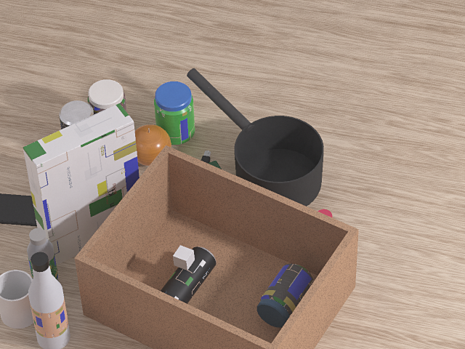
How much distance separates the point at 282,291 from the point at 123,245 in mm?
306

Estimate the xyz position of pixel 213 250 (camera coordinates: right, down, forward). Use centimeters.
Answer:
(-3.6, 14.2, 310.4)

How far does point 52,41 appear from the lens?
136.81 inches

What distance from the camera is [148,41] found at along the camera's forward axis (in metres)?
3.467

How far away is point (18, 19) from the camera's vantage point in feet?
11.547

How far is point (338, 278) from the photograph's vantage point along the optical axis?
114.99 inches

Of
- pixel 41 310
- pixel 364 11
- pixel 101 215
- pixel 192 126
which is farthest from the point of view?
pixel 364 11

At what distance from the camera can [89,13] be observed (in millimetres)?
3526

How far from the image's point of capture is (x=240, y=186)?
2.993 meters

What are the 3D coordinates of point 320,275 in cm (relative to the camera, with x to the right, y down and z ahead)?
(15.2, 17.3, 285.3)

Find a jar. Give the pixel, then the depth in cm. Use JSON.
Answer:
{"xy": [284, 294], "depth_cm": 295.3}

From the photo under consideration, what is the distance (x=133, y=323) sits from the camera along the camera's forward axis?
2.942 meters

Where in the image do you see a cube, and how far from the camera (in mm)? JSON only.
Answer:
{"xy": [184, 257], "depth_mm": 2993}

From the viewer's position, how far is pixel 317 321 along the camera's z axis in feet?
9.552

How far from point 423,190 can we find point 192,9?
0.680 metres

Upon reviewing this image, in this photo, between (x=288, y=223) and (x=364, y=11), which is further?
(x=364, y=11)

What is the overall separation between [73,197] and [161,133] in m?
0.293

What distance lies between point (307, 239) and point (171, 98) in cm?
42.2
